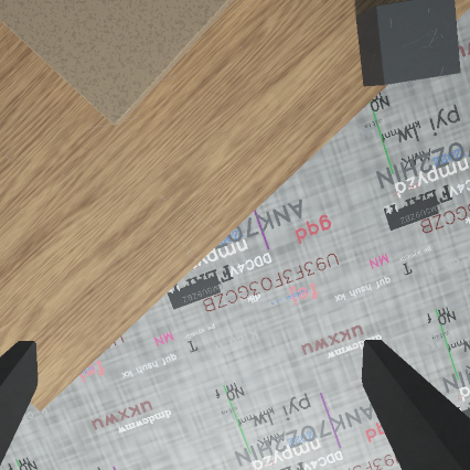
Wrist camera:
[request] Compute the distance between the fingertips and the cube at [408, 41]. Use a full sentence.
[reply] Distance from the claw tips to the cube at [408, 41] is estimated at 329 millimeters.
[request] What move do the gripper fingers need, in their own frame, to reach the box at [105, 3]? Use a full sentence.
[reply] Reaching the box at [105, 3] means the fingers travel 63 millimeters to the left, 119 millimeters up and 282 millimeters forward.
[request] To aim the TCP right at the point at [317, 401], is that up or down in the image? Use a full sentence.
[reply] Going by the hand-eye camera, the hand must shift toward the point at [317, 401] down.
